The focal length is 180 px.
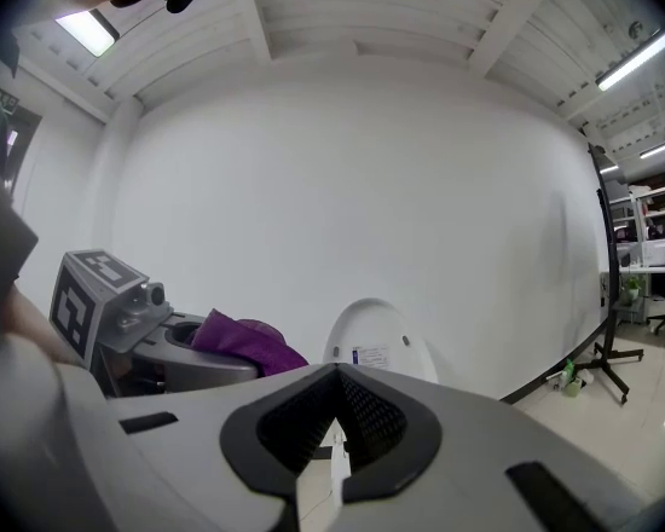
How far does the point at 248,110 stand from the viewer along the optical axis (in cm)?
80.9

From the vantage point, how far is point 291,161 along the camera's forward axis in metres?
0.792

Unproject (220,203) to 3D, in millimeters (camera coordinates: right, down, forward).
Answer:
(-533, -294, 771)

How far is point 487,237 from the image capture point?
81.5 centimetres

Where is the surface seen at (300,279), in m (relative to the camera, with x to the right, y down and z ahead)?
(-0.133, 0.058, 0.753)

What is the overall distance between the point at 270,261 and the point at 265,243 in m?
0.082

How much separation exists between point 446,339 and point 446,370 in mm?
192

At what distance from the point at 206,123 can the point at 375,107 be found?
1005 mm

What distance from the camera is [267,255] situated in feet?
2.473

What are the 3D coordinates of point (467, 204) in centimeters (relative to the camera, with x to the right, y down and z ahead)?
(72.3, -32.9, 81.7)

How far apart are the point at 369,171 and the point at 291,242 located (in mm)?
495

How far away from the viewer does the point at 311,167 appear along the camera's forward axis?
79.2 centimetres

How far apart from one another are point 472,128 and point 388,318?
131.4 centimetres

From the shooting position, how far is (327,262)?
765 millimetres

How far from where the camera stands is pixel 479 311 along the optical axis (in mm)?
809

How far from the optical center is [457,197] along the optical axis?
81.7cm

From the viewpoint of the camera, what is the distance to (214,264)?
2.457 ft

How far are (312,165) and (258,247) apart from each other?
1.495 ft
